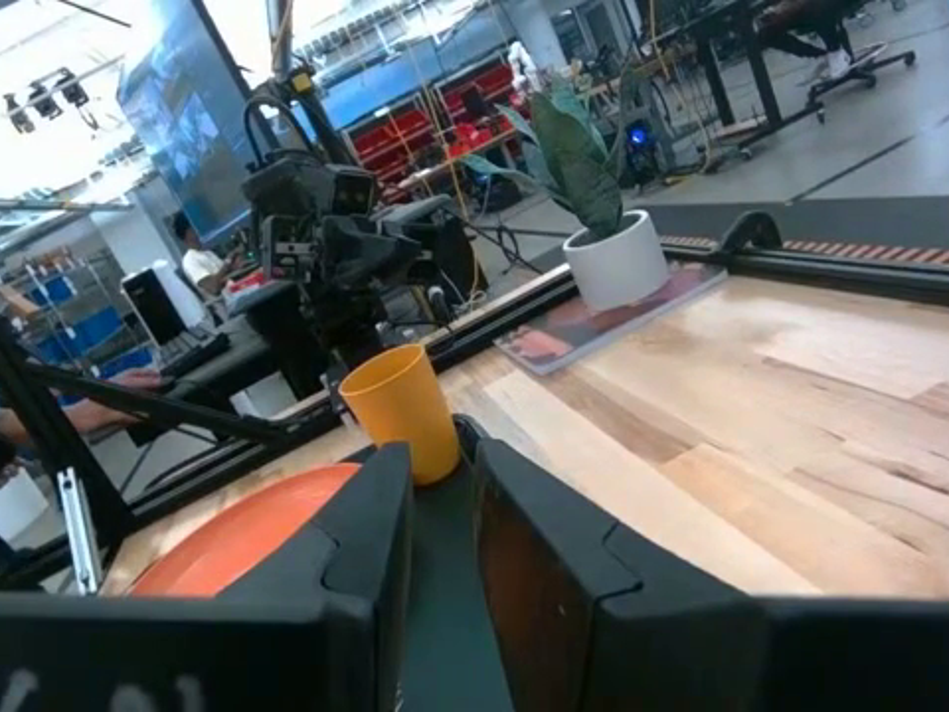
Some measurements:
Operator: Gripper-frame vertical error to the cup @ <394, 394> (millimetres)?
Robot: 152 down
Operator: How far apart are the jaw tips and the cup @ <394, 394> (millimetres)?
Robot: 409
